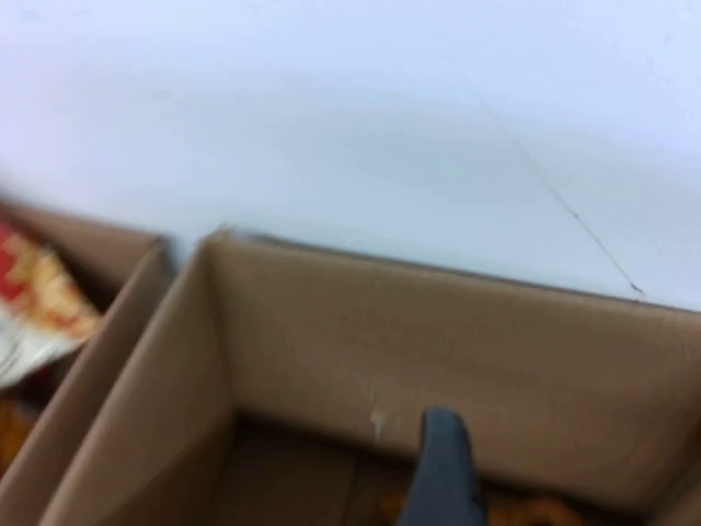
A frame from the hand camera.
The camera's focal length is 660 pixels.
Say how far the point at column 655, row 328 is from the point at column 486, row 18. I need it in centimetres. ~15.0 cm
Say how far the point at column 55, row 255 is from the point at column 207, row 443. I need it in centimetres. ~13.7 cm
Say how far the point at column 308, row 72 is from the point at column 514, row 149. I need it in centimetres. ~8.0 cm
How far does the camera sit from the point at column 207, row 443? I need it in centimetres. Estimated at 39.2 cm.
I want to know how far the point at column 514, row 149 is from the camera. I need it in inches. Close to 9.6 in.
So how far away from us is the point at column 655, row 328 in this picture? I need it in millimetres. It's 280 mm away.
